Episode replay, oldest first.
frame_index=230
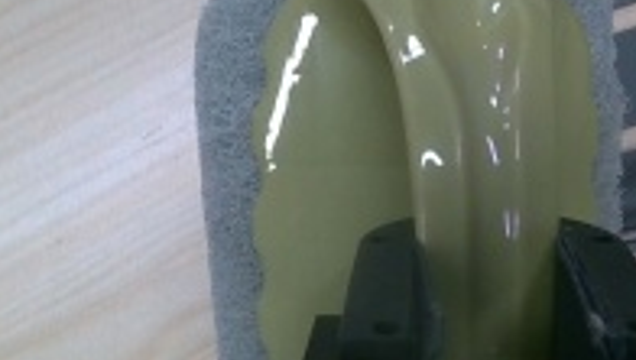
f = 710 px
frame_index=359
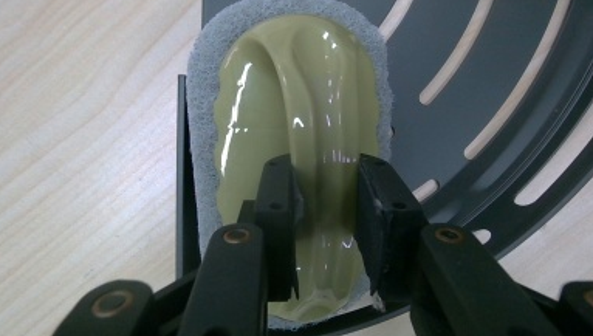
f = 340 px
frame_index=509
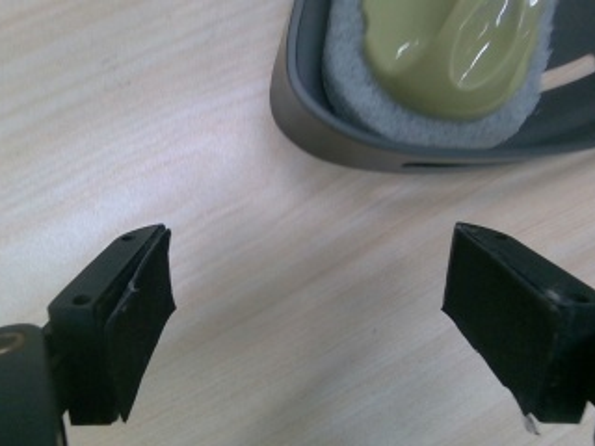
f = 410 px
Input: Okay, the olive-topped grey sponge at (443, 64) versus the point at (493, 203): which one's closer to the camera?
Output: The olive-topped grey sponge at (443, 64)
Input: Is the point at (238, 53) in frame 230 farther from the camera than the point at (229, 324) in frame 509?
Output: No
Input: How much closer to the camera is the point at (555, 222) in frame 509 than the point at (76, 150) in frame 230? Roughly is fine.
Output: 7 centimeters
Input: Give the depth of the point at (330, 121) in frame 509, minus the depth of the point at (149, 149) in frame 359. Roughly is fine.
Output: -5 centimeters
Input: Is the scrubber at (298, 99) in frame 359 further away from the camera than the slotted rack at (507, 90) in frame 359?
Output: No
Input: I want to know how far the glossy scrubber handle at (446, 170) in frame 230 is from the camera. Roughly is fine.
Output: Approximately 10 centimeters
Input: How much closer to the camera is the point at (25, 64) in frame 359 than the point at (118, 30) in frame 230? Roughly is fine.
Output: 8 centimeters
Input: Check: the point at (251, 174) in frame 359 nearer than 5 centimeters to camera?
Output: No
